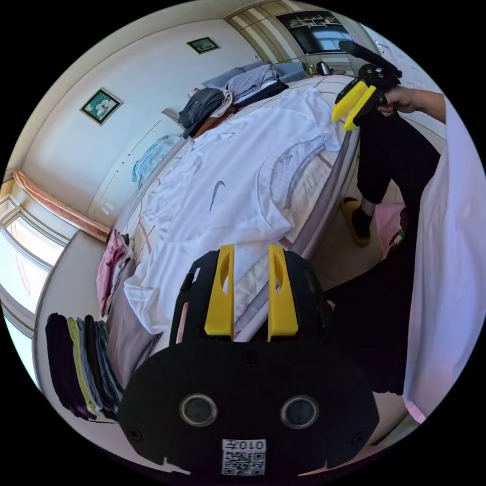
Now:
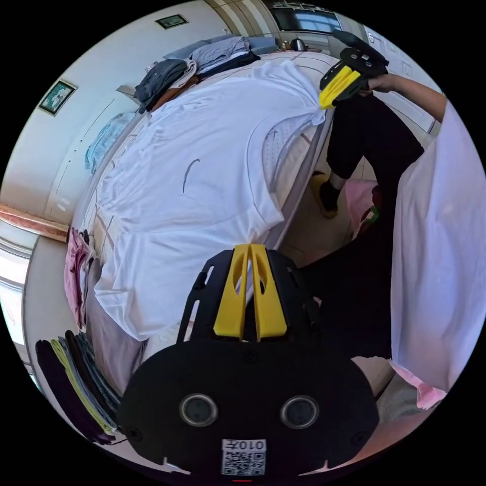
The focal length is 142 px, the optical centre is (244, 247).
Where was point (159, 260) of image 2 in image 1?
[183, 266]
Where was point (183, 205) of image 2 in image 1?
[210, 222]
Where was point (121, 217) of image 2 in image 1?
[160, 227]
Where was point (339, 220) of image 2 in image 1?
[371, 249]
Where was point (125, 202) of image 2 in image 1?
[165, 215]
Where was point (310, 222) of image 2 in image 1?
[342, 250]
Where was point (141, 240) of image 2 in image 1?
[172, 248]
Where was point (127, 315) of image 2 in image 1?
[147, 310]
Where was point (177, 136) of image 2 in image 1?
[212, 162]
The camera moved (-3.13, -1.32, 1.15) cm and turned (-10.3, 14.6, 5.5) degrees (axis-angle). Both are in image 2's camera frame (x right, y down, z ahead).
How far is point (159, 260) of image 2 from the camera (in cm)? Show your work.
Same point in image 1: (183, 266)
Lens distortion: too large to triangulate
Depth ≈ 18.4 cm
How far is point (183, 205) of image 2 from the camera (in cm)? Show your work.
Same point in image 1: (210, 222)
Lens distortion: too large to triangulate
Depth ≈ 18.5 cm
